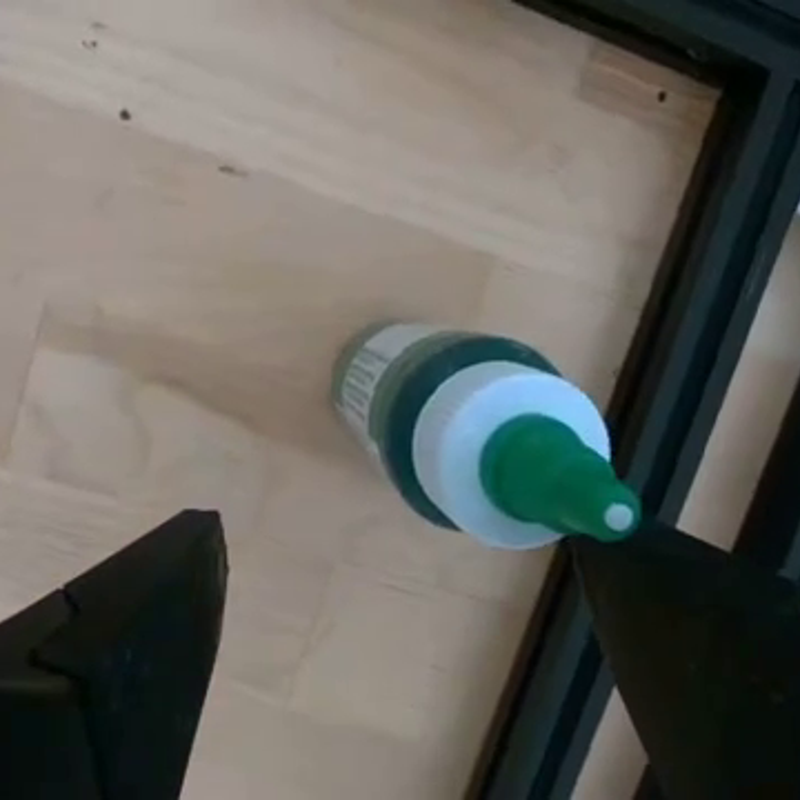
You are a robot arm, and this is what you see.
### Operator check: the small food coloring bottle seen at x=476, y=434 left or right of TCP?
Hmm, right.

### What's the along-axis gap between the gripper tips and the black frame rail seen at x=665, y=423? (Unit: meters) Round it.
0.08 meters or so.

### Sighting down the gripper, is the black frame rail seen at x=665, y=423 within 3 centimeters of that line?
No

